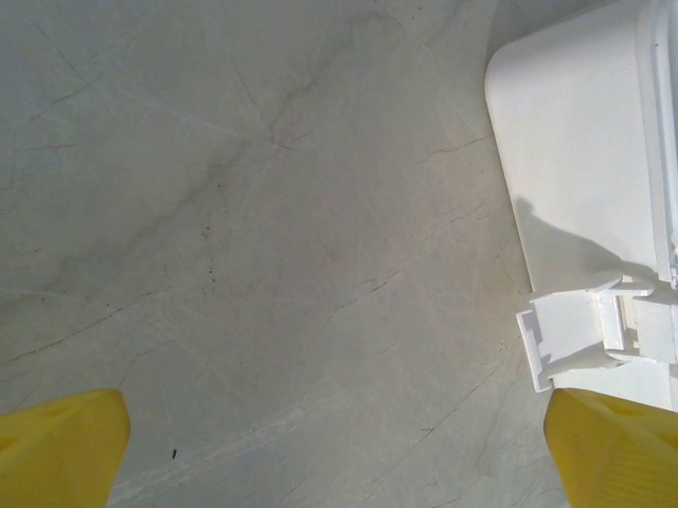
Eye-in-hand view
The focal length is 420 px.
Give me the range from the camera to the spot at pixel (172, 53). (Unit: meters)
Answer:
0.116 metres
Give me the range from the camera to the spot at pixel (589, 475). (Unit: meters)
Answer:
0.079 metres
Give me the range from the camera to the spot at pixel (345, 112). (Unit: meters)
Answer:
0.152 metres
Give me the range from the camera to the spot at pixel (643, 111). (Unit: meters)
Answer:
0.141 metres
Give me the range from the camera to the spot at pixel (467, 402). (Unit: meters)
Answer:
0.210 metres
Give me the range from the camera to the spot at pixel (449, 87). (Unit: meters)
Answer:
0.182 metres
How far is the spot at pixel (482, 355) from where the picture was taken in meters?
Answer:
0.214 metres
What's the spatial distance between the spot at pixel (449, 87) and the spot at pixel (482, 355) in meters?
Answer:
0.132 metres
